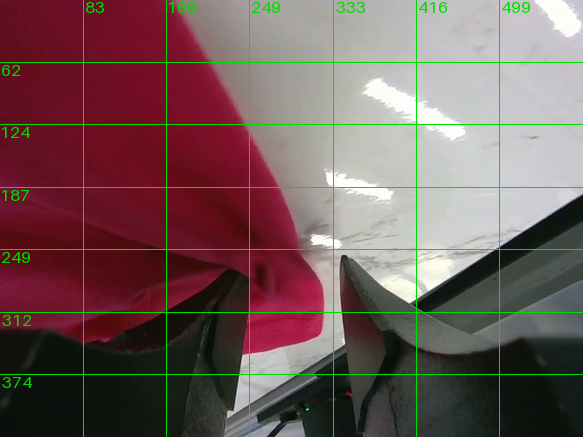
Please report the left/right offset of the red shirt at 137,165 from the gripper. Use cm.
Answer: left by 4.0 cm
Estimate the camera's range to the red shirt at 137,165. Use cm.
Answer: 9.2 cm
